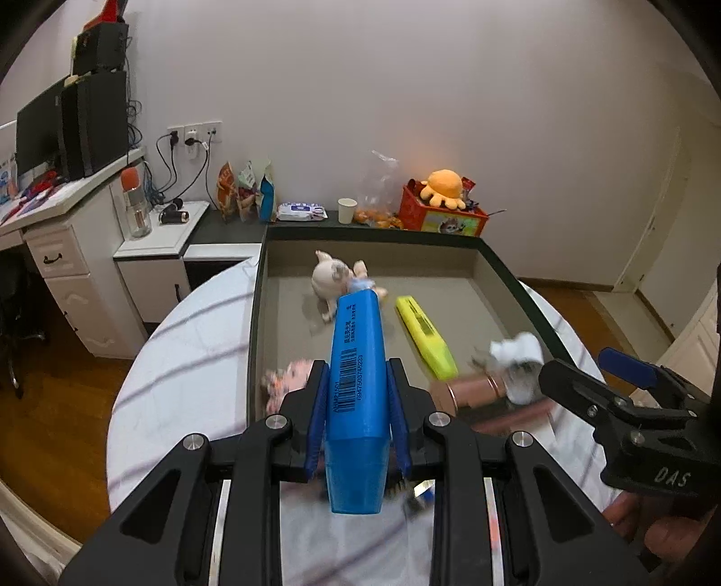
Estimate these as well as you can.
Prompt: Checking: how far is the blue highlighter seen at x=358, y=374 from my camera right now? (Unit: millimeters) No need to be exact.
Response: 107

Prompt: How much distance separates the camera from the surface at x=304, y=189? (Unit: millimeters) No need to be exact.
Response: 1087

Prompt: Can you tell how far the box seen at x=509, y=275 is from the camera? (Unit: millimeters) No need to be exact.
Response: 297

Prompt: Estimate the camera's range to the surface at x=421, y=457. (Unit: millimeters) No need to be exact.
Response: 65

